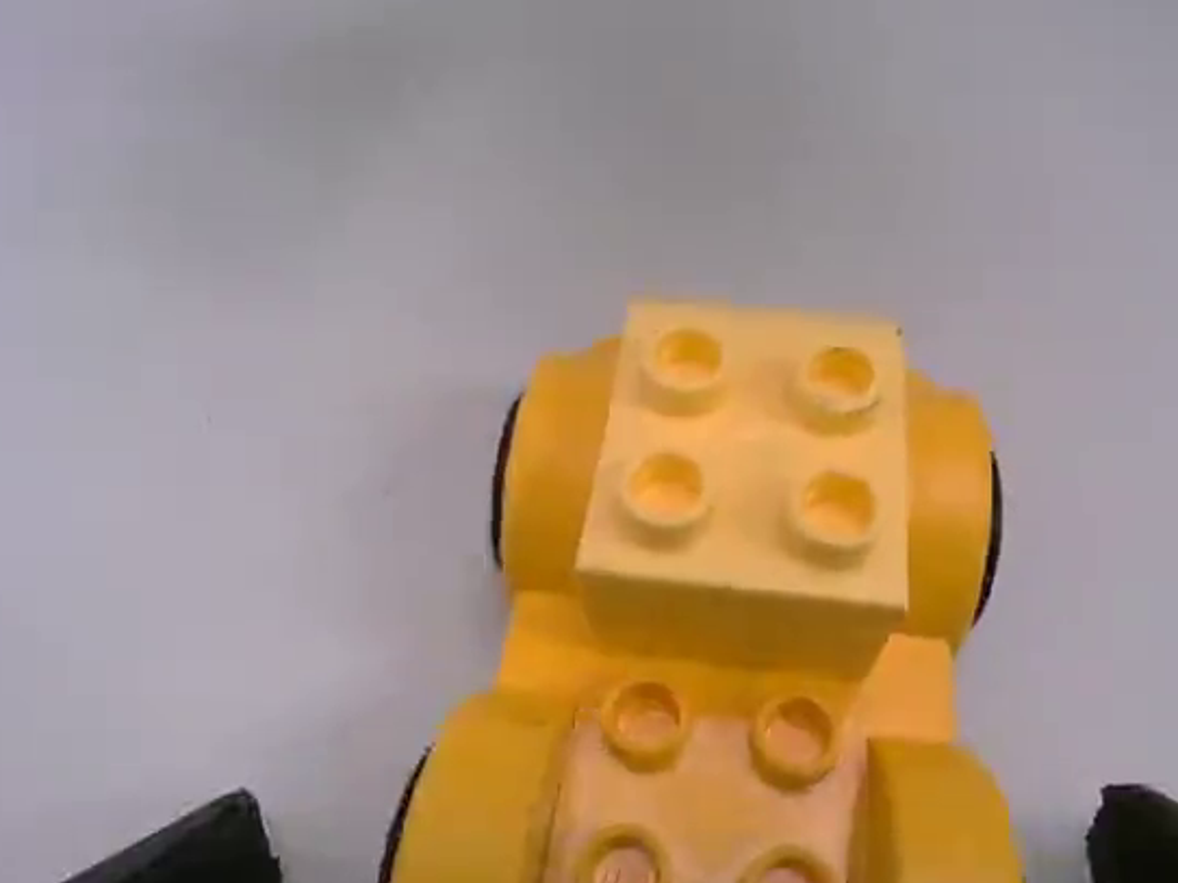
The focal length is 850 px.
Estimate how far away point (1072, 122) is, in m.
0.183
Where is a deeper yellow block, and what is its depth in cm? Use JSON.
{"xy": [745, 519], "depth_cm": 8.3}
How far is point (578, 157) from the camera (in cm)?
17.4
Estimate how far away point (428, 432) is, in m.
0.137
